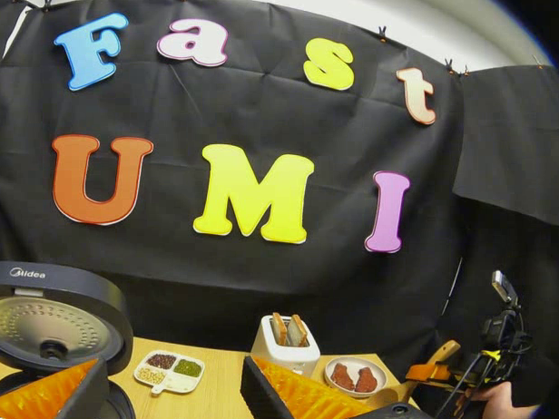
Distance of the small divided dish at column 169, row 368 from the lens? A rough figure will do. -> about 55cm
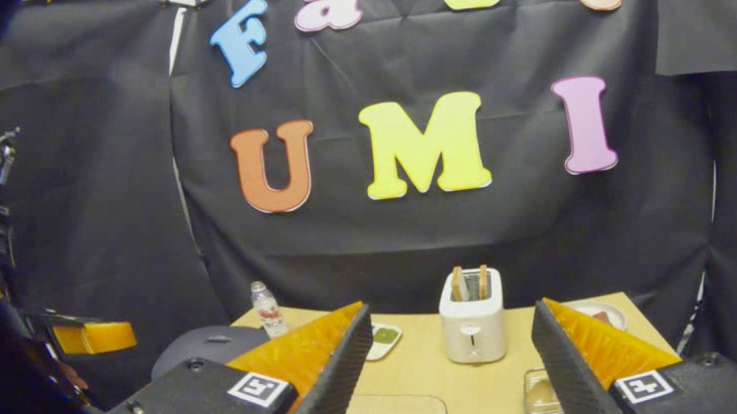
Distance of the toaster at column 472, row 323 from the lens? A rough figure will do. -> about 55cm
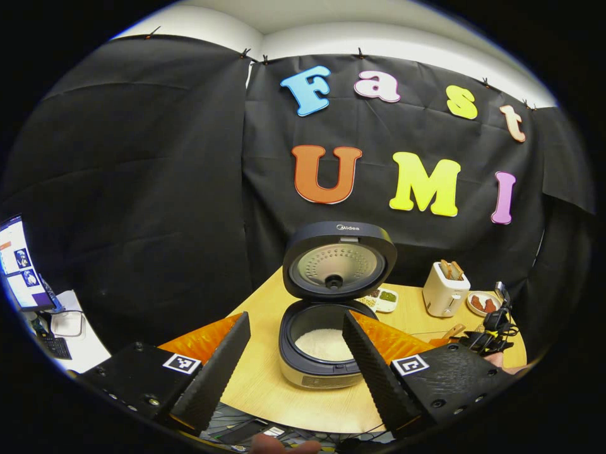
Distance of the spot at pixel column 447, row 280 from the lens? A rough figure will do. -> about 52cm
